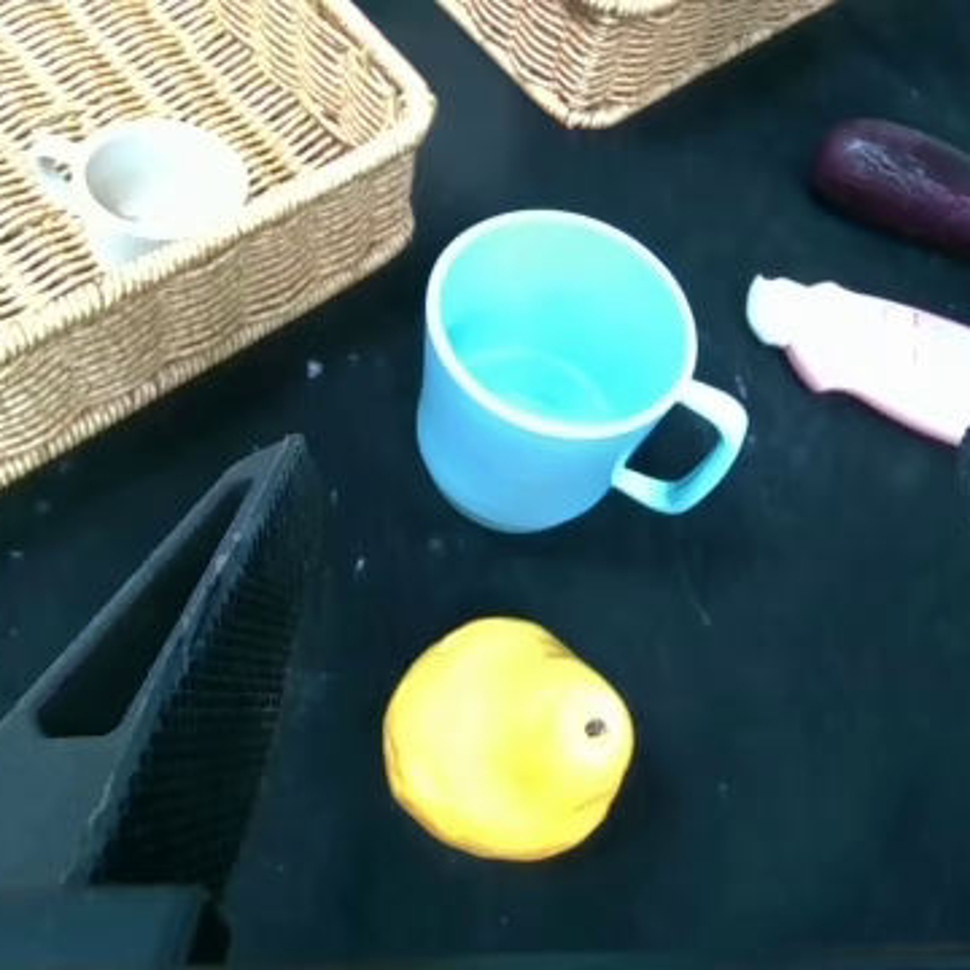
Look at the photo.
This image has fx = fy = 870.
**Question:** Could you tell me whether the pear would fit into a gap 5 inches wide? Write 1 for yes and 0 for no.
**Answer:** 1

